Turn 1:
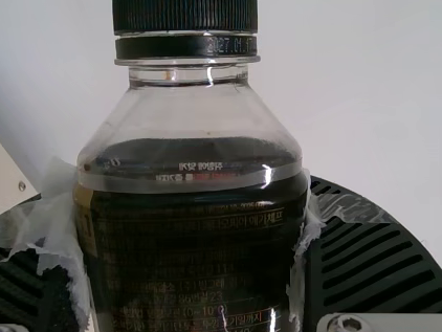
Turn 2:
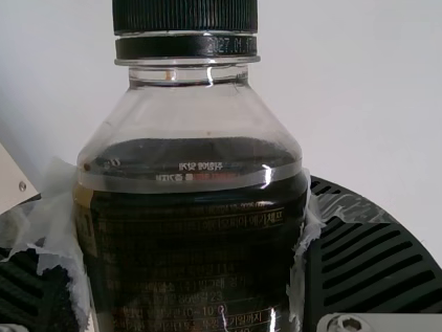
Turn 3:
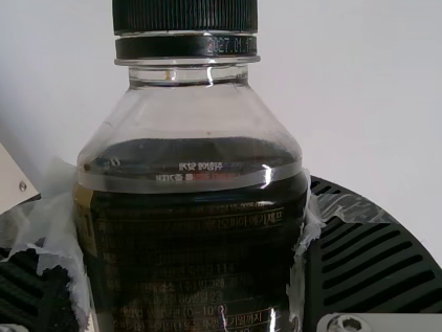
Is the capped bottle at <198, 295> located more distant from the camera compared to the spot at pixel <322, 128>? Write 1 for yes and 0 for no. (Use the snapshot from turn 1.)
0
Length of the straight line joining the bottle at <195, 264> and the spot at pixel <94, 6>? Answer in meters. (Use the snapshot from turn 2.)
0.477
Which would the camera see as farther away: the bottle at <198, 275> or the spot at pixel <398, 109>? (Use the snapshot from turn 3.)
spot at pixel <398, 109>
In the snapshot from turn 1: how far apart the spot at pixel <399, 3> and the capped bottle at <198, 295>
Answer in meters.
0.494
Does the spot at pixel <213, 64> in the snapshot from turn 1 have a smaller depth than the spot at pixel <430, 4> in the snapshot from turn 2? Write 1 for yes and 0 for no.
1
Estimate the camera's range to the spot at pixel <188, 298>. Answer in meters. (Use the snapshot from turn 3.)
0.092
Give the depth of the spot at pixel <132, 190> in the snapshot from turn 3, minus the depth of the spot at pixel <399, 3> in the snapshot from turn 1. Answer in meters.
-0.389
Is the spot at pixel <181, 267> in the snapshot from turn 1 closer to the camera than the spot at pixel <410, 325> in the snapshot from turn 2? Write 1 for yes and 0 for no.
0
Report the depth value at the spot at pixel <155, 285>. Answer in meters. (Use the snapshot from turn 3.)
0.091
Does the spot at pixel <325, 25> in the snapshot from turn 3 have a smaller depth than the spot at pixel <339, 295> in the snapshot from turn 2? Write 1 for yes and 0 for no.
0
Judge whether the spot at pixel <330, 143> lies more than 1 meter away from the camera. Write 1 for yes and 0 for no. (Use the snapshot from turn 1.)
0
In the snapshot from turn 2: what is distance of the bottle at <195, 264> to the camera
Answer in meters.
0.089
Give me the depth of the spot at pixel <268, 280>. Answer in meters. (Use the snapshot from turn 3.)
0.096
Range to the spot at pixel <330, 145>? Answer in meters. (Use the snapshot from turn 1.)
0.606
